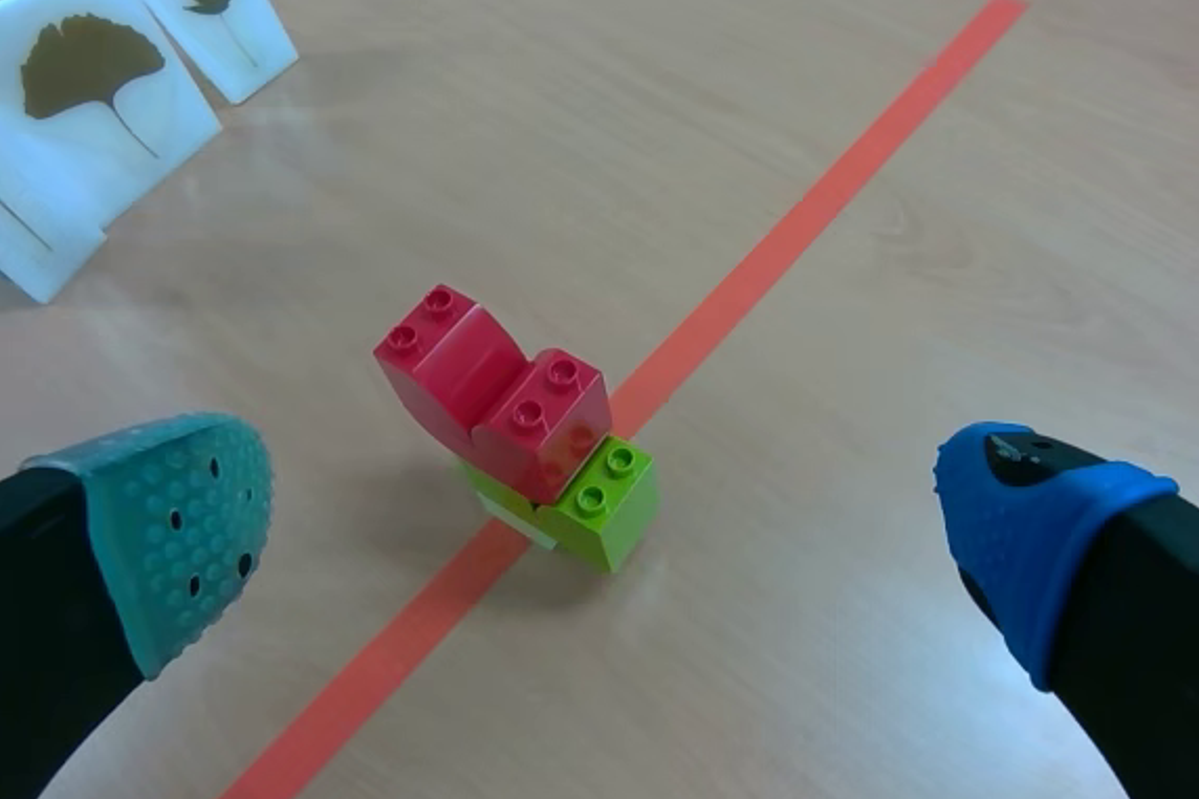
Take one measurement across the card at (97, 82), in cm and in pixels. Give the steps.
Real span ≈ 8.2 cm
Edges: (16, 135), (166, 39)
Span in the image = sqrt((166 - 16)^2 + (135 - 39)^2) = 178 px
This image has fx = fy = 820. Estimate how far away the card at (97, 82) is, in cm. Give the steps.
Depth = focal length * real span / span in the image = 820 * 8.2 / 178 = 37.8 cm
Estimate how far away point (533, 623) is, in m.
0.301
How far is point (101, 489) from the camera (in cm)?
8.2
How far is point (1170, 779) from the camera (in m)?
0.075
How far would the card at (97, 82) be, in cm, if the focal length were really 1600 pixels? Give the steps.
Depth = focal length * real span / span in the image = 1600 * 8.2 / 178 = 73.7 cm
